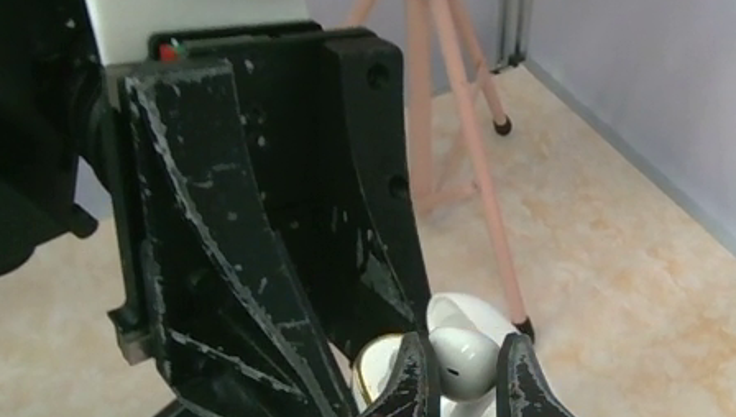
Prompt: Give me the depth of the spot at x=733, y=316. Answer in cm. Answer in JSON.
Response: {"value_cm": 60.7}

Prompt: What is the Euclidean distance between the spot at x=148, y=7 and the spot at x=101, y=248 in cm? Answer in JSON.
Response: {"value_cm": 57.9}

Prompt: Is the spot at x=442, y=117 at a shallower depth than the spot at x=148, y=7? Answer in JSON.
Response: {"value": false}

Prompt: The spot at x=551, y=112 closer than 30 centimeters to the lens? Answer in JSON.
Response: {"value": false}

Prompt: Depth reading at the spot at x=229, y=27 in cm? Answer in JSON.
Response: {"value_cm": 20.2}

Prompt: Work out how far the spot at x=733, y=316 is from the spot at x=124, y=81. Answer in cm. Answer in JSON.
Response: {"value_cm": 59.4}

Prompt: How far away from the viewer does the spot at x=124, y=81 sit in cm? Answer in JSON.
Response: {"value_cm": 18.1}

